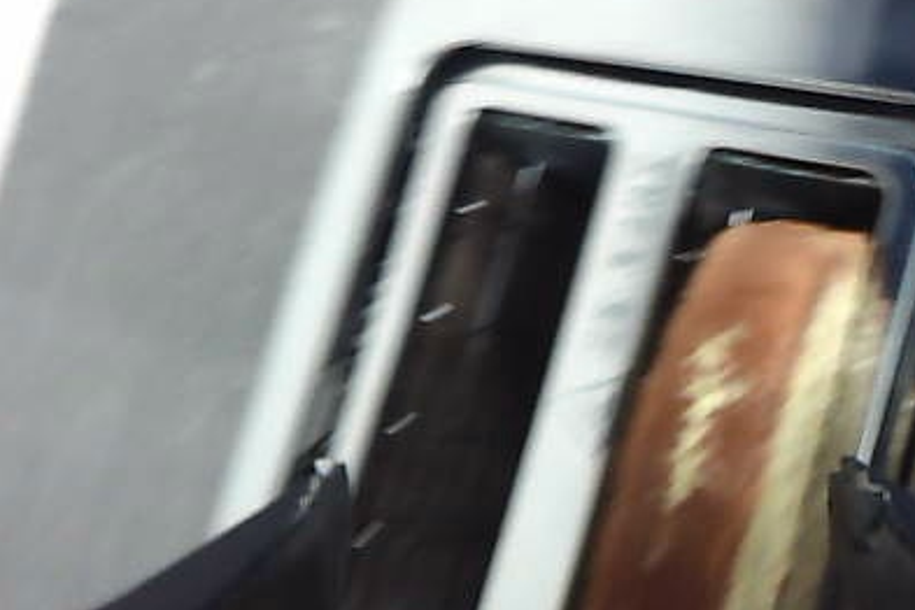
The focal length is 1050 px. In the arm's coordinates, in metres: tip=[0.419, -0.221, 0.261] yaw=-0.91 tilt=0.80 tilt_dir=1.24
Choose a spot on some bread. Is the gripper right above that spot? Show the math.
Bread: at (739, 469)
Spot straight below the gripper: (685, 511)
Offset right in the image ≈ 0.007 m
Offset up in the image ≈ 0.006 m
Image right, in the arm's axes = (cos(yaw), sin(yaw)) = (cos(-0.91), sin(-0.91)) = (0.614, -0.790)
Image up, in the arm's axes = (-sin(yaw), cos(yaw)) = (0.790, 0.614)
Move = offset right × image right + offset up × image up = 0.007 × (0.614, -0.790) + 0.006 × (0.790, 0.614) = (0.009, -0.002) m
Goal = tip + move = (0.419, -0.221) + (0.009, -0.002) = (0.428, -0.223) m
Distance to move = √(0.009² + (-0.002)²) = 0.009 m
Lined up (within 0.02 m)? 0.009 < 0.02, so yes
